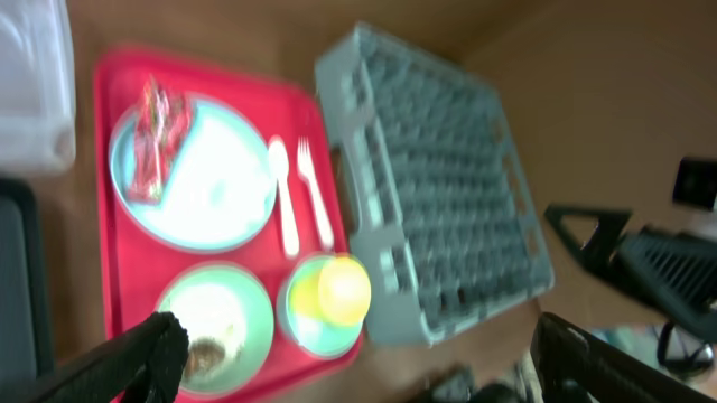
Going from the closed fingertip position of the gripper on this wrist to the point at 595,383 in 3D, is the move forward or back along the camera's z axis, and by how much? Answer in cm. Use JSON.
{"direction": "back", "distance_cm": 2.5}

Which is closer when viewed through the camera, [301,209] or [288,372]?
[288,372]

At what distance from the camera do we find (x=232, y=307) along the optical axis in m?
0.40

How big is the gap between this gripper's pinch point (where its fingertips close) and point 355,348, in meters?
0.43

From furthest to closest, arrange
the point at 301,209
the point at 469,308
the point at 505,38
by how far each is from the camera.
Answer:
1. the point at 505,38
2. the point at 469,308
3. the point at 301,209

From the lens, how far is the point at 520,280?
0.79 metres

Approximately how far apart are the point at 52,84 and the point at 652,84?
0.99m

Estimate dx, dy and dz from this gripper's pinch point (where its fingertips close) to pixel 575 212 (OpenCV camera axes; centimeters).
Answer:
(19.4, -2.5, 22.7)

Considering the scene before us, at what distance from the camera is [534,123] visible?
2.966 ft

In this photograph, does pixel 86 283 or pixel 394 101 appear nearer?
pixel 86 283

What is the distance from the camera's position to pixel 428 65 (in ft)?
2.29

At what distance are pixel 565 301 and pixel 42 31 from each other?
1.06 metres

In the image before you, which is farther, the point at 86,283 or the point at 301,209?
the point at 301,209

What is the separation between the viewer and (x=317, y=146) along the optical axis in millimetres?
566

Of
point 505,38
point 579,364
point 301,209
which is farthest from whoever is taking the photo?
point 505,38

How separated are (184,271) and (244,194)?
0.12 metres

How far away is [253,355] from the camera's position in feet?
1.25

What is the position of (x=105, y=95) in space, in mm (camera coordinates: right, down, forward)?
(-271, -115, 385)

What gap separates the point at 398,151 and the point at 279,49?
0.837 ft

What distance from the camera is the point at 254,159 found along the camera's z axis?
480 millimetres

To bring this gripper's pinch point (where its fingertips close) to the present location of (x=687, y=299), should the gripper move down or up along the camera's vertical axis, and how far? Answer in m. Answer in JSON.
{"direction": "down", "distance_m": 0.028}

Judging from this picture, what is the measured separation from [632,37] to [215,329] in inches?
37.53

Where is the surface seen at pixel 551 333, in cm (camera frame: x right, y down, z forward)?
(4.6, 3.1, 8.6)

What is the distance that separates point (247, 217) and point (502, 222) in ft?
1.90

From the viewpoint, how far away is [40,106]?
344mm

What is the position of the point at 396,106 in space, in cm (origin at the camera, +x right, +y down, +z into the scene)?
(6.6, -17.3, 65.5)

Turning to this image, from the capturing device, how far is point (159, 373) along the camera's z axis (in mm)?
84
